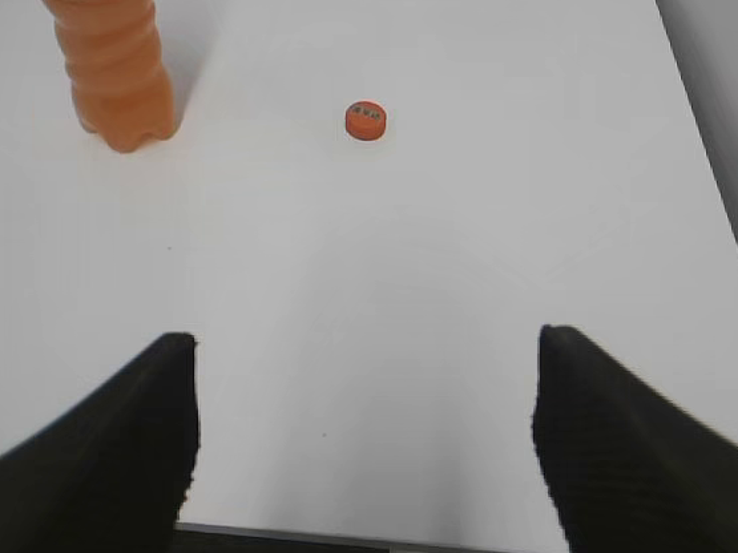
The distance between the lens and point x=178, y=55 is 18.4 inches.
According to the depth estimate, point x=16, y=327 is 13.4 inches from the camera.
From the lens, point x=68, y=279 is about 14.1 inches away.
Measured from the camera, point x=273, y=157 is 16.8 inches away.
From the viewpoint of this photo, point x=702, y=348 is 15.2 inches away.
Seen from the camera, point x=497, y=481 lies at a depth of 12.9 inches.
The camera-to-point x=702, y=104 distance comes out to 21.5 inches.
